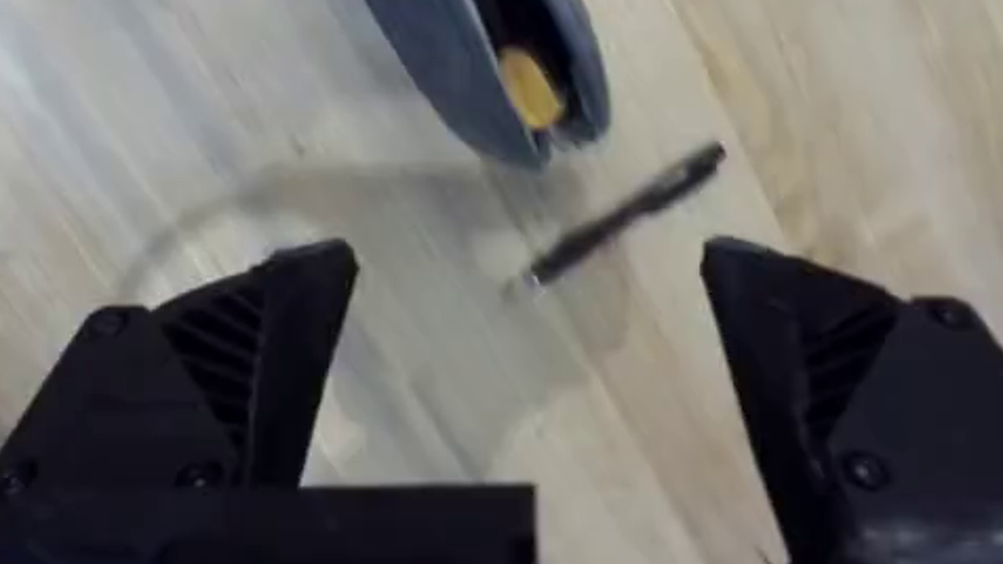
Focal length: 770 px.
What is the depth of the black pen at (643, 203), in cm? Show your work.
True size ≈ 13.2 cm
Endpoints: (524, 281), (724, 152)
Apparent size = √((724 − 524)² + (281 − 152)²) = 238 px
Distance from the camera = focal length × true size / apparent size = 770 × 13.2 / 238 = 42.7 cm
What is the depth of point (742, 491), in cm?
46.3
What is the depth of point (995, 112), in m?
0.477
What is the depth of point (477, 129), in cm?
35.3
